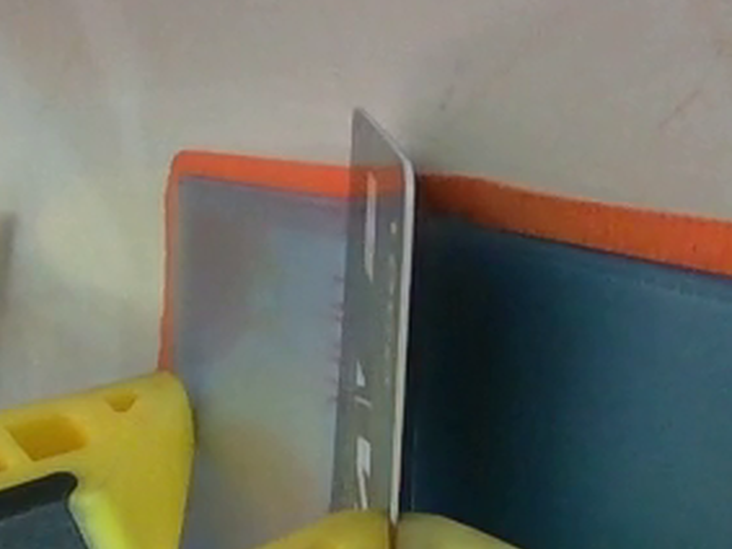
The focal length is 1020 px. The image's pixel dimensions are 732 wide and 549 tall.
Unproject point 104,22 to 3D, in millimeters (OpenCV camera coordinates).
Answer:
(-53, -51, 202)

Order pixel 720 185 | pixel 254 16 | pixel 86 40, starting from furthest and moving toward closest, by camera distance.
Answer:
pixel 86 40, pixel 254 16, pixel 720 185

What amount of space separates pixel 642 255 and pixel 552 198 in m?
0.01

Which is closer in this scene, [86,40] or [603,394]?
[603,394]

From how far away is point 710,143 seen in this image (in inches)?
4.07

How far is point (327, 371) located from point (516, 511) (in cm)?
3.8

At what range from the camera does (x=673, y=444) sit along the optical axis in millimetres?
100

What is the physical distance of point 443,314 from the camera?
12.9cm

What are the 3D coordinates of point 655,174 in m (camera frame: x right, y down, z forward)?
(0.031, -0.011, 0.109)

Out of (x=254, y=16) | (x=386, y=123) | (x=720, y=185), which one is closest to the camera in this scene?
(x=720, y=185)

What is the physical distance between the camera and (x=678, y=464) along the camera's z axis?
0.327 feet

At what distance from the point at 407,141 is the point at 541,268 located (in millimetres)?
32

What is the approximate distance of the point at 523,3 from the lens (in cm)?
12.0

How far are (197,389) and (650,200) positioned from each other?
3.70 inches

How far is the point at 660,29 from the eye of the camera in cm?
10.6

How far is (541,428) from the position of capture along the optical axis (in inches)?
4.53

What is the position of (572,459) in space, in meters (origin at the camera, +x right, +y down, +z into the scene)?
(0.022, 0.020, 0.111)

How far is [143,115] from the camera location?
19.3 centimetres

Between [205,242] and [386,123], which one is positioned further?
[205,242]

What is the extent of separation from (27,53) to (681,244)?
17.7 centimetres

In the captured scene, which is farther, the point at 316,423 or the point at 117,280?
the point at 117,280

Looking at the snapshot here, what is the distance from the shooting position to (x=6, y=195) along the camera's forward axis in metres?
0.25
